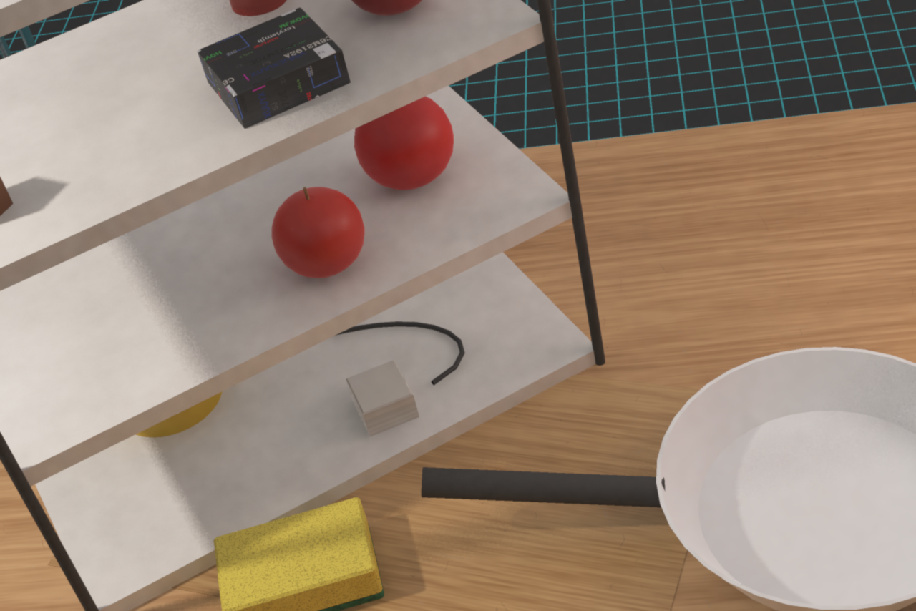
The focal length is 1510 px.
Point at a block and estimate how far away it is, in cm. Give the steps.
Position in the image: (382, 398)
Edges: (371, 369), (394, 426)
Apparent size = √((394 - 371)² + (426 - 369)²) = 61 px
Physical size ≈ 5.0 cm
Depth = focal length · physical size / apparent size = 1510 · 5.0 / 61 = 123.8 cm
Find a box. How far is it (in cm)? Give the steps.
Position in the image: (273, 67)
Edges: (215, 91), (333, 41)
Apparent size = √((333 - 215)² + (91 - 41)²) = 128 px
Physical size ≈ 8.4 cm
Depth = focal length · physical size / apparent size = 1510 · 8.4 / 128 = 99.1 cm
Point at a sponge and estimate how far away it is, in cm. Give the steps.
Position in the image: (300, 562)
Edges: (220, 590), (372, 546)
Apparent size = √((372 - 220)² + (590 - 546)²) = 158 px
Physical size ≈ 11.3 cm
Depth = focal length · physical size / apparent size = 1510 · 11.3 / 158 = 108.0 cm
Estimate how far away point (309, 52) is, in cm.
98.5
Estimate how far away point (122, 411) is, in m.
1.032
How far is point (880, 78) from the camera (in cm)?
276.4
